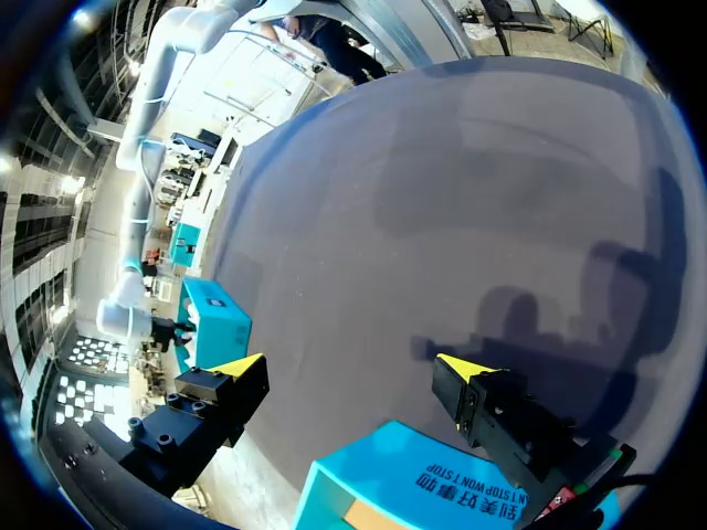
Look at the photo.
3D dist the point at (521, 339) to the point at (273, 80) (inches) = 142.7
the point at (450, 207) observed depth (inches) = 10.8
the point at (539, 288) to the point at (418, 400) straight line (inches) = 7.6
